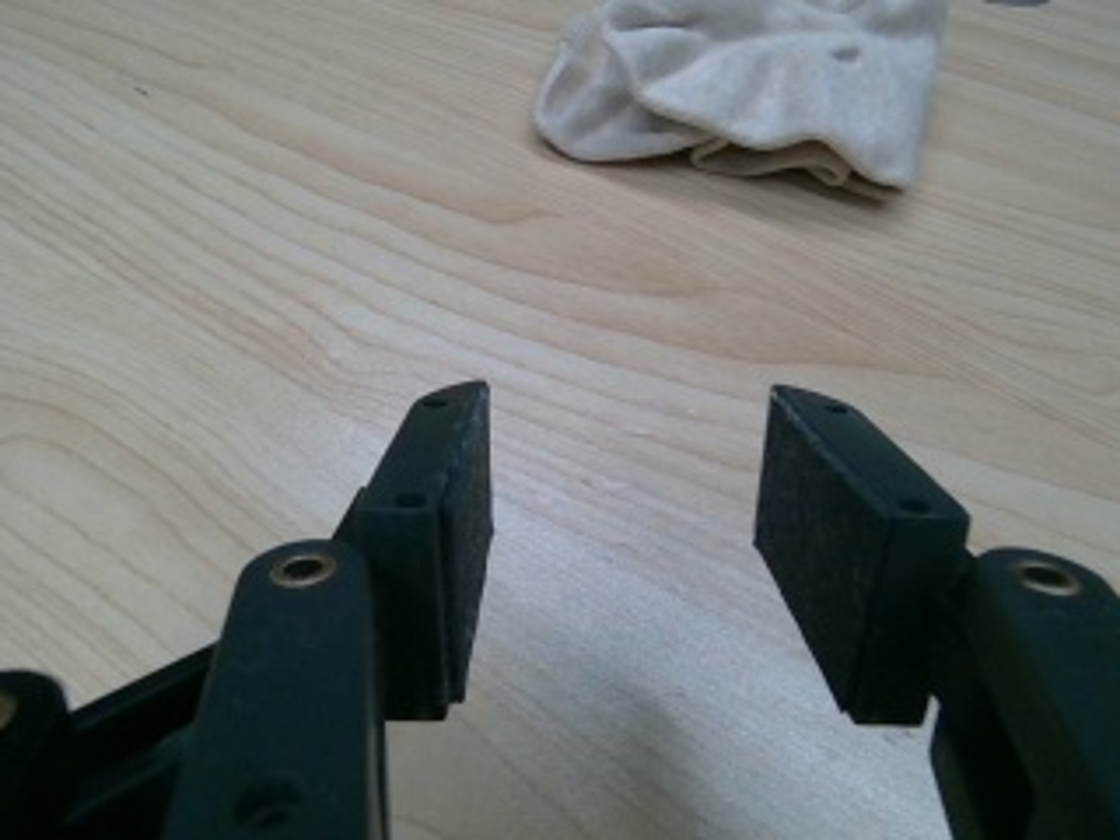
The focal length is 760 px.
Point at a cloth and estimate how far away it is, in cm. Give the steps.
Position in the image: (754, 78)
Edges: (540, 94), (932, 94)
Span in pixels = 932 - 540 = 392 px
True span ~ 11.6 cm
Distance from the camera = focal length * true span / span in pixels = 760 * 11.6 / 392 = 22.5 cm
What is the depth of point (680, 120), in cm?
20.7
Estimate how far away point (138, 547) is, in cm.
14.2
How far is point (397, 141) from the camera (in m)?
0.226
